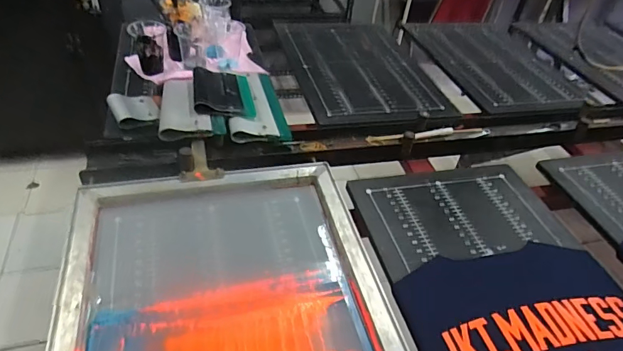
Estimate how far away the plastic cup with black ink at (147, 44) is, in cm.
107.7
